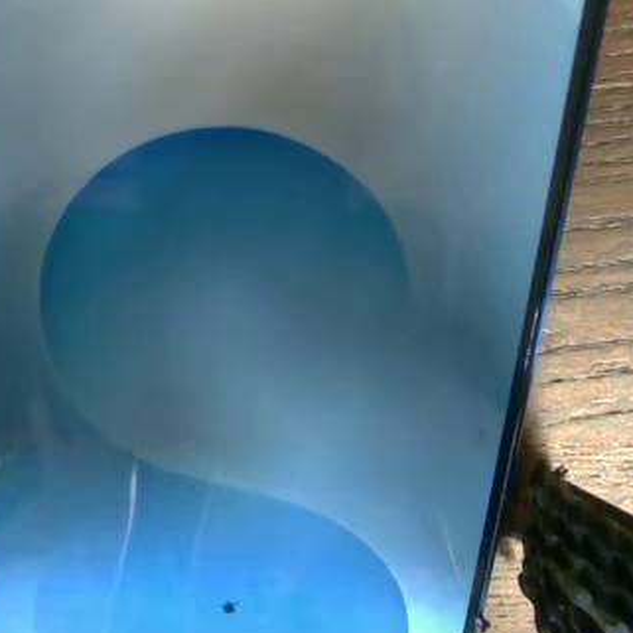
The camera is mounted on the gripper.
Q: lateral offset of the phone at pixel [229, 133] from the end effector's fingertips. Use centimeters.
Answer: Right by 0.1 centimetres.
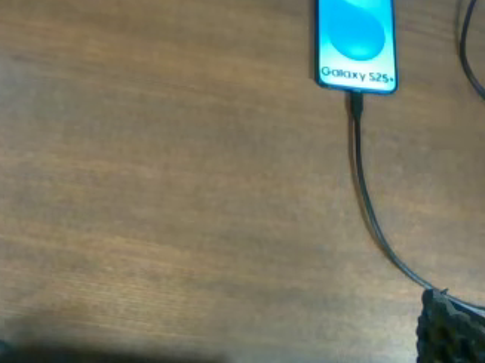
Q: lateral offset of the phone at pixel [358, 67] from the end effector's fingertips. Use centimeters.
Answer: Right by 14.6 centimetres.
